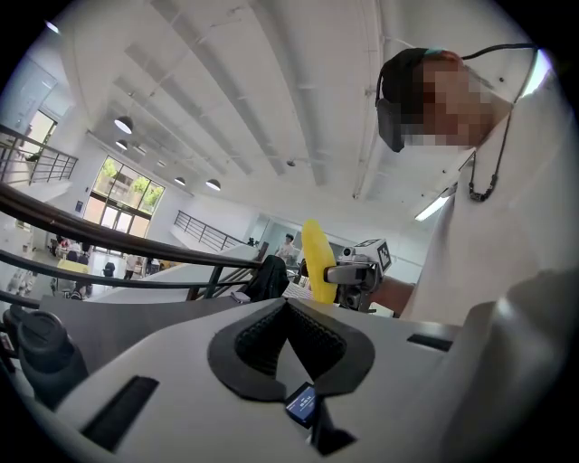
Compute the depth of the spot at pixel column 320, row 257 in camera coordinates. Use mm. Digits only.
221
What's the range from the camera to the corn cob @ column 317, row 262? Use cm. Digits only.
21.9
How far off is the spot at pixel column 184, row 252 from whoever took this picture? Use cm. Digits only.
61.5
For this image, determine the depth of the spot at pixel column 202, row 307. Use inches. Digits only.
24.6
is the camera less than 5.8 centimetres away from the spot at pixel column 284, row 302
no
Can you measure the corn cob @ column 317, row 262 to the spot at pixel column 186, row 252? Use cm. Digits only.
73.3
